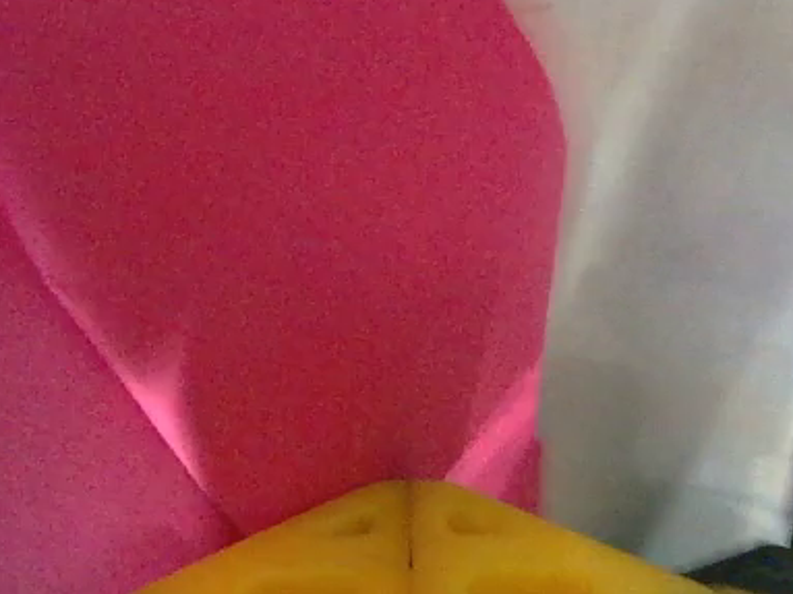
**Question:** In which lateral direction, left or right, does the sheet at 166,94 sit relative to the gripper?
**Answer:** Left.

